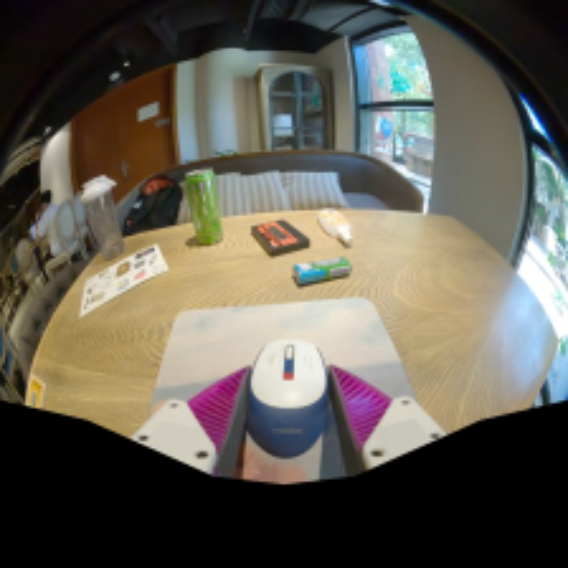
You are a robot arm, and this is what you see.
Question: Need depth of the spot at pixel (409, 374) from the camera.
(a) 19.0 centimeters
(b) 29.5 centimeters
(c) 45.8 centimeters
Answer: (a) 19.0 centimeters

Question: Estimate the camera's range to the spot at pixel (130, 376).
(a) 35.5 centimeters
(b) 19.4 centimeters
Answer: (b) 19.4 centimeters

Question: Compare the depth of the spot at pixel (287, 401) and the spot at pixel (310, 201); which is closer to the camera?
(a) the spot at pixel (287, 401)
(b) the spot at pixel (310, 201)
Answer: (a) the spot at pixel (287, 401)

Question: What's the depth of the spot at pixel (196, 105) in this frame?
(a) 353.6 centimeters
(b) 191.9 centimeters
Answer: (b) 191.9 centimeters

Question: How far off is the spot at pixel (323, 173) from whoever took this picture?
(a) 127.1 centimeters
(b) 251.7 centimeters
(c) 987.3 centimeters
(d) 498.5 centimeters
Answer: (a) 127.1 centimeters

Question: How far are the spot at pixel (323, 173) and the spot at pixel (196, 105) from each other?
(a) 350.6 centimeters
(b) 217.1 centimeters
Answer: (b) 217.1 centimeters

